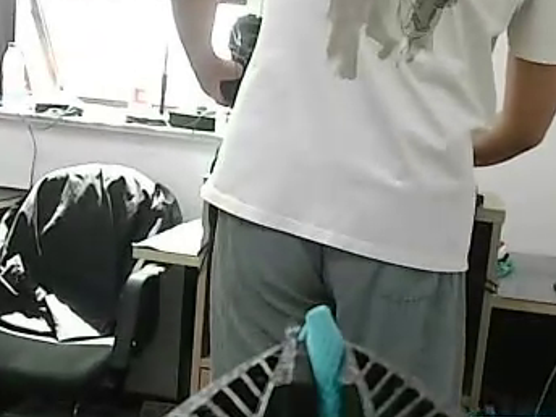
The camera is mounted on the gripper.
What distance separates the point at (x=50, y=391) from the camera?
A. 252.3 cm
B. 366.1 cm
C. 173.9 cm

C

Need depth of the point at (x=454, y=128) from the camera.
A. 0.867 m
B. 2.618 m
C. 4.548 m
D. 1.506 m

A

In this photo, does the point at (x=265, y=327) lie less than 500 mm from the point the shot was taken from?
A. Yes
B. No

B

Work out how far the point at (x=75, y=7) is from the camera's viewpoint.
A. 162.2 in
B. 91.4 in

B

